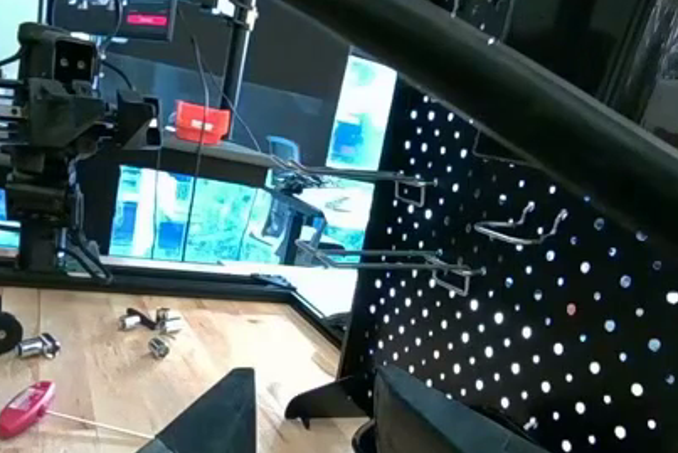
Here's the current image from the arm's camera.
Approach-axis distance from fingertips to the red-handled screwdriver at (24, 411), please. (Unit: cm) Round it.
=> Approx. 26 centimeters.
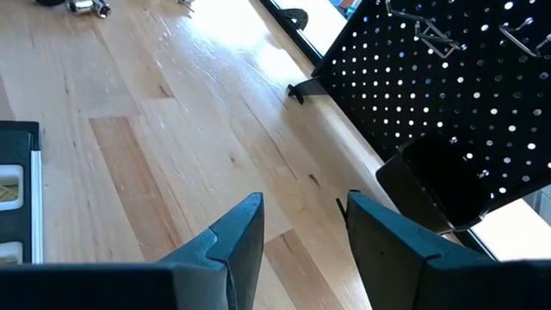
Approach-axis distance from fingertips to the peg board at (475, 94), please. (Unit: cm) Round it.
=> Approx. 22 centimeters.
